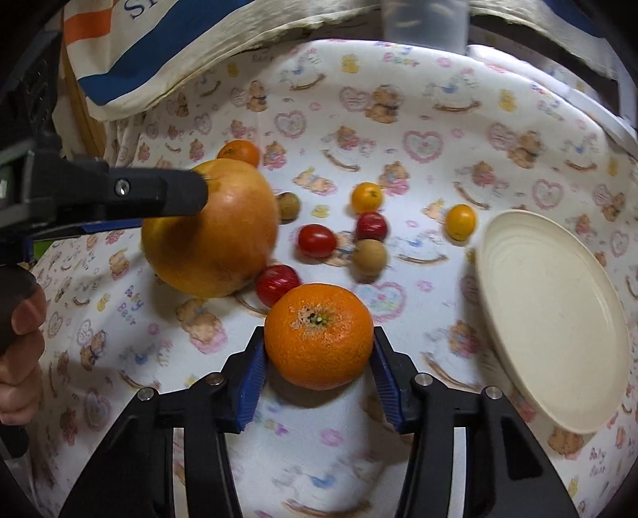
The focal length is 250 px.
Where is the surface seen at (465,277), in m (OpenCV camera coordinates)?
(0.098, 0.006, 0.143)

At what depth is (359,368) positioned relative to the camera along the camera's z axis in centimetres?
9.5

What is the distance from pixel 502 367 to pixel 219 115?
1.082ft

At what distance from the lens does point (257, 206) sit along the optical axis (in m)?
0.110

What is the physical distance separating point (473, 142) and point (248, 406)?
22.1cm

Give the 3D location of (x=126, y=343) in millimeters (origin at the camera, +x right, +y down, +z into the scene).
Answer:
(-134, 52, 126)

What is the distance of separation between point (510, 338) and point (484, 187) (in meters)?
0.130

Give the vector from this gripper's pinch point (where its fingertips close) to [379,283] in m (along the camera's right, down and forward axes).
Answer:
(0.036, -0.028, 0.018)

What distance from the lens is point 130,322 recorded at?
138 millimetres

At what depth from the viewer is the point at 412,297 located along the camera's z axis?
138 millimetres

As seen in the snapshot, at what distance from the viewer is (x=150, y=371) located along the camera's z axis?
113 mm

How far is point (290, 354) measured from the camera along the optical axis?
89mm

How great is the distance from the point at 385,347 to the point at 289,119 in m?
0.208

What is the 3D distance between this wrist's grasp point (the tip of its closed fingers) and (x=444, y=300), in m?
0.077

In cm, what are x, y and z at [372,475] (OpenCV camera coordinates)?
(2.3, 9.0, 7.6)

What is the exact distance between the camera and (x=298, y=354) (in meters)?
0.088

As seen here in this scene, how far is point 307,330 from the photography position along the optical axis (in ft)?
0.298

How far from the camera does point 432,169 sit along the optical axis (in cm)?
18.0

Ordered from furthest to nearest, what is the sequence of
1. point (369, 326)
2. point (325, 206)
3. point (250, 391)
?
point (325, 206) > point (369, 326) > point (250, 391)

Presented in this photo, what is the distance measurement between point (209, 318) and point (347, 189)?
160mm

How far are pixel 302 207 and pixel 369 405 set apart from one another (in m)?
0.163

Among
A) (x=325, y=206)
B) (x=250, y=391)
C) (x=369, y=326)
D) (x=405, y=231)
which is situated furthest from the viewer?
(x=325, y=206)

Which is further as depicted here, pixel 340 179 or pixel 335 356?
pixel 340 179

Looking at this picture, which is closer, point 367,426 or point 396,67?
point 367,426

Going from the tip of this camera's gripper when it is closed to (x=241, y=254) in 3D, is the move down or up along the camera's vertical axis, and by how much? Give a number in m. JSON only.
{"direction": "up", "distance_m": 0.043}

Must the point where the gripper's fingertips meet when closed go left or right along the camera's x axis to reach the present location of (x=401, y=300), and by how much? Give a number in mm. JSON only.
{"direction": "right", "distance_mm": 47}

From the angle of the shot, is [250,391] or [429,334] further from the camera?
[429,334]
